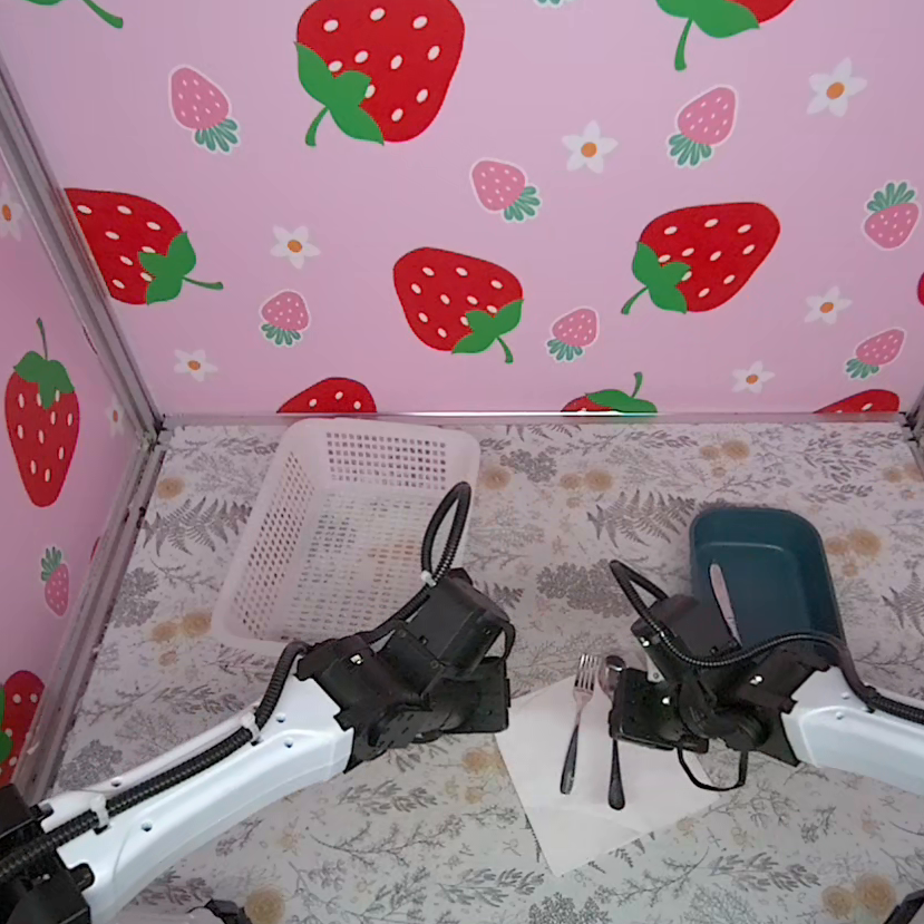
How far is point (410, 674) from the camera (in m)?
0.614
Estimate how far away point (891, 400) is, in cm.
127.7
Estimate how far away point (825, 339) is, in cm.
118.0
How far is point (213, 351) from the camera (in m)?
1.184
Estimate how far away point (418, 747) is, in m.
0.917
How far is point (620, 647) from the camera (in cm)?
99.8
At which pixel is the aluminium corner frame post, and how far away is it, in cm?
(139, 361), 119.4 cm
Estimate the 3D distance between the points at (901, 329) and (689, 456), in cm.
34.7
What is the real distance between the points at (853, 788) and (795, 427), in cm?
56.2
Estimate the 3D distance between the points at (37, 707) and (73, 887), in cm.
67.4
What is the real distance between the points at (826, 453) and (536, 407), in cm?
43.9
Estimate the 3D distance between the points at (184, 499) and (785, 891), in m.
0.892
